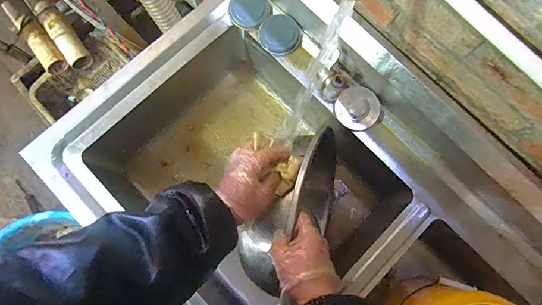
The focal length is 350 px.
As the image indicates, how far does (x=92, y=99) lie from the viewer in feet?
2.226

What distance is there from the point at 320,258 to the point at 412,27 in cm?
37.5

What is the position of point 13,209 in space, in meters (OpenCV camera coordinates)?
(-1.066, 0.235, 1.476)

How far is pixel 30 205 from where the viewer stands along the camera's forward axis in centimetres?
147.4

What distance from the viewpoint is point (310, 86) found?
2.309ft

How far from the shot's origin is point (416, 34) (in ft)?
1.770

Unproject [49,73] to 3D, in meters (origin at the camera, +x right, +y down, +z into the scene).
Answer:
(-0.800, -0.286, 1.260)

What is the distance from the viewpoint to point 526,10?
38.2 centimetres

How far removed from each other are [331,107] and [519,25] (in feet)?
1.135

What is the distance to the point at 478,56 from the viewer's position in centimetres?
47.9

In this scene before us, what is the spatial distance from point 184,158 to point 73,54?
2.496 ft

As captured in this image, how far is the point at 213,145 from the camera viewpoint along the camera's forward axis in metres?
0.876

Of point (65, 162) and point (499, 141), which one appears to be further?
point (65, 162)

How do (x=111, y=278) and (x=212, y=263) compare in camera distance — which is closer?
(x=111, y=278)

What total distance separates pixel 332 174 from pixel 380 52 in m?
0.327

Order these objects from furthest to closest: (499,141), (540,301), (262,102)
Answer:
(262,102) → (540,301) → (499,141)

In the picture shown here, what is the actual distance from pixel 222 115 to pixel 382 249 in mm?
478

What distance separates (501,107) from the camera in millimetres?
522

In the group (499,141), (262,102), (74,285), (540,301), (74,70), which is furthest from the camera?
(74,70)

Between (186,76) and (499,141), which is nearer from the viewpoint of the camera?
(499,141)

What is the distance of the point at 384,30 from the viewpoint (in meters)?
0.583

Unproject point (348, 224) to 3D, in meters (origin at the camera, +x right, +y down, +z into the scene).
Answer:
(0.184, 0.169, 0.844)

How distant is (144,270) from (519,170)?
1.896 ft
